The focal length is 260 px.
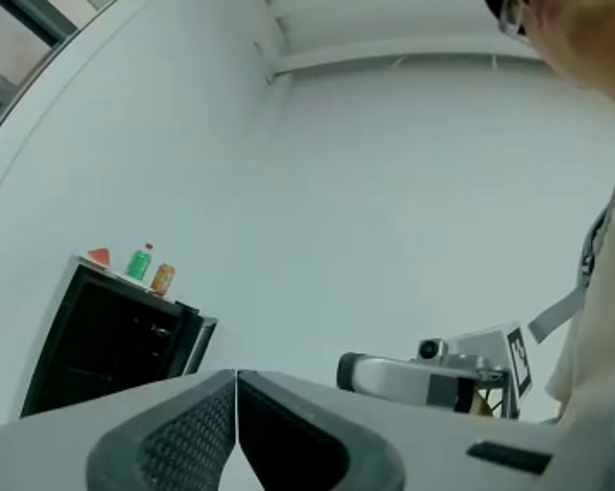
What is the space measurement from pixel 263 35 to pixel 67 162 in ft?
4.817

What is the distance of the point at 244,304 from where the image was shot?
1.089 m

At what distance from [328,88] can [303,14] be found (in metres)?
0.552

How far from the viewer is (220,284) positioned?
1160mm

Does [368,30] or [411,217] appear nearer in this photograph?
[411,217]

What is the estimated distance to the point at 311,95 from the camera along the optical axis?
61.54 inches

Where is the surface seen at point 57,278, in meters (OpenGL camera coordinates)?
(-0.872, -0.124, -0.637)

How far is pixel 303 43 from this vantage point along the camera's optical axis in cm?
159.0

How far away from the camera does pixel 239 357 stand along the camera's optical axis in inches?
38.95

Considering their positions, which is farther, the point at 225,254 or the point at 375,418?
the point at 225,254

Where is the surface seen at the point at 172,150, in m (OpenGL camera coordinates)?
(-0.598, 0.451, -1.036)

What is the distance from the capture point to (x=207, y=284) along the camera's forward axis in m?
1.170

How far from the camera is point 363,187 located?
3.907 ft

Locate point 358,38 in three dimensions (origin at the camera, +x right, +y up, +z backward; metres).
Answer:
(0.403, 1.324, -1.478)

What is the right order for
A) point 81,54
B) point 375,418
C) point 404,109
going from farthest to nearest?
point 404,109
point 81,54
point 375,418

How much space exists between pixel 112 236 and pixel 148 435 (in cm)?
106.1

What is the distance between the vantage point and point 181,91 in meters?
1.022

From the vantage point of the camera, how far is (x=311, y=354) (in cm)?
94.3

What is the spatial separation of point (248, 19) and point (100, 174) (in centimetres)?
138.2

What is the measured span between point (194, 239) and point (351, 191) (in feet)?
2.627

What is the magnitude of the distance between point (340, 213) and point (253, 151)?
2.194 ft

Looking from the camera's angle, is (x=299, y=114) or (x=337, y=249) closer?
(x=337, y=249)

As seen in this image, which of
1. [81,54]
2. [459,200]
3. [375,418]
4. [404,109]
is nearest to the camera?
[375,418]
